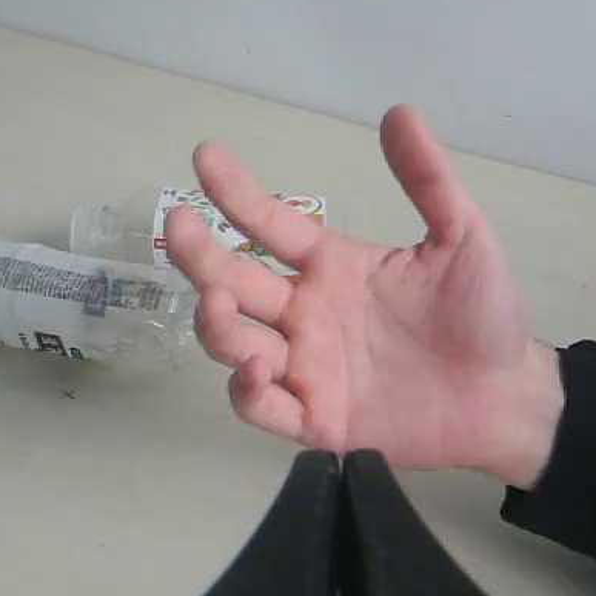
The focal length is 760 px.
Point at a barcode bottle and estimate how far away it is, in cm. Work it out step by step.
Position in the image: (19, 294)
Edges: (15, 347), (34, 246)
Apparent span = √((34 - 15)² + (347 - 246)²) = 103 px
True span ≈ 6.1 cm
Distance from the camera = focal length · true span / apparent span = 760 · 6.1 / 103 = 45.0 cm
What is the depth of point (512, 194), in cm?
64.2
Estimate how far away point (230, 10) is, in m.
0.680
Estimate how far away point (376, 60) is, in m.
0.661
